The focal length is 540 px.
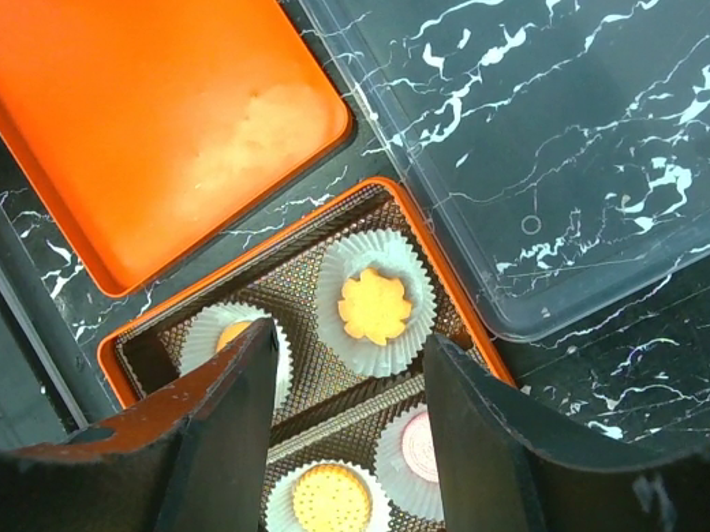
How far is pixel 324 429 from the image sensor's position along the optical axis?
0.296m

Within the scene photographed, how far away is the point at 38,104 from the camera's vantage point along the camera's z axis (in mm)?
361

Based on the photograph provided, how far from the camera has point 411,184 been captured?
1.055ft

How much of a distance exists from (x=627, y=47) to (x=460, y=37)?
0.091 meters

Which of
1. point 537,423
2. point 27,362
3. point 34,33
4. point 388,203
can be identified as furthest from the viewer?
point 27,362

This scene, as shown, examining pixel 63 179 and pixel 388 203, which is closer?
pixel 388 203

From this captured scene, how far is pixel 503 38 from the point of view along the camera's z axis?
306 mm

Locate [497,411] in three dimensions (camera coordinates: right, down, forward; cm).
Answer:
(2.3, 2.4, 8.7)

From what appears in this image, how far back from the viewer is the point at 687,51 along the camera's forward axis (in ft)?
0.950

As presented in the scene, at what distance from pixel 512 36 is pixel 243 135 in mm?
170

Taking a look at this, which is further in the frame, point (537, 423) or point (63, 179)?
point (63, 179)

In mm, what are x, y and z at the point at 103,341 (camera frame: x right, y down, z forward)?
(-144, 43, 303)

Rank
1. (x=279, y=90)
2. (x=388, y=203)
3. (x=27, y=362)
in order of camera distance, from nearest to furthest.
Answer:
(x=388, y=203) < (x=279, y=90) < (x=27, y=362)

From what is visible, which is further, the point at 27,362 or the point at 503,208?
the point at 27,362

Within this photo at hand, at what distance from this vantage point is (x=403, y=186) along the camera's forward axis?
32.3 centimetres

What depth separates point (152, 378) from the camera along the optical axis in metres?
0.328

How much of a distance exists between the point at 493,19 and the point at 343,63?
0.294ft

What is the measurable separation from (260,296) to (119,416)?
0.803 ft

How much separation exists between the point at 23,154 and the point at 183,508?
37.0 cm

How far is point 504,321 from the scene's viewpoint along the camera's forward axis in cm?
31.6

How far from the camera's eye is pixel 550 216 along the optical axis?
1.017ft

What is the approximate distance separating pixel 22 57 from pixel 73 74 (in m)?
0.040

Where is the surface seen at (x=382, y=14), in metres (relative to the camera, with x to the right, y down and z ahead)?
(0.017, -0.149, 0.316)
